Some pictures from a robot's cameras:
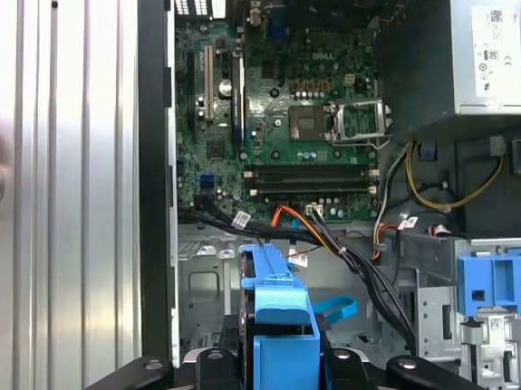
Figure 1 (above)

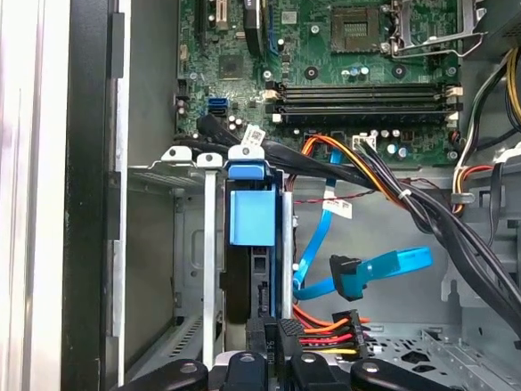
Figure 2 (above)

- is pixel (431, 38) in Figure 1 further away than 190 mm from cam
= yes
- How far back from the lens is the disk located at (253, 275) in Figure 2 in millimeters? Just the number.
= 172
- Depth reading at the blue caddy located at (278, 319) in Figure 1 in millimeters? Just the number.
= 116
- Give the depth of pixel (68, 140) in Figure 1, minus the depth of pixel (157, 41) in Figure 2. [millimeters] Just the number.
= 168
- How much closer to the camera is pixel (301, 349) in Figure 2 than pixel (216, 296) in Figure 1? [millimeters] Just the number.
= 310
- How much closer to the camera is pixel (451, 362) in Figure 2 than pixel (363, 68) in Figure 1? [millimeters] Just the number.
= 196
